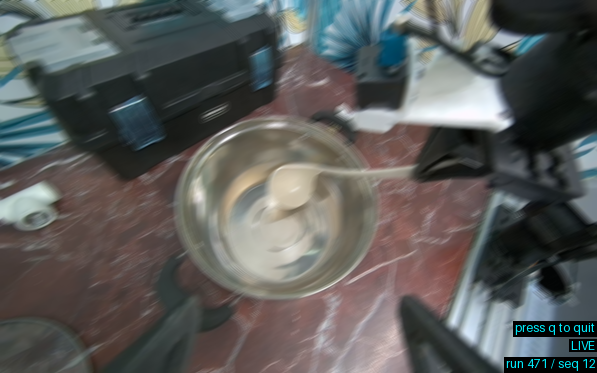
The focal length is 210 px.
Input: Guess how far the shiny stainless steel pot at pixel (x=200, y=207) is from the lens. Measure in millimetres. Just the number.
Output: 293
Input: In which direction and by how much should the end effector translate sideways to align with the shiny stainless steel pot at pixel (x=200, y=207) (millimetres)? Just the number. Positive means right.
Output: -137
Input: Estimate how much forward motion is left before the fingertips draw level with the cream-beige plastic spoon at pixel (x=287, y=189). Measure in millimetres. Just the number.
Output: 265
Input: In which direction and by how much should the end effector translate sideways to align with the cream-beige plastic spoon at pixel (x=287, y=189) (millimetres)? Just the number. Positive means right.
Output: -19
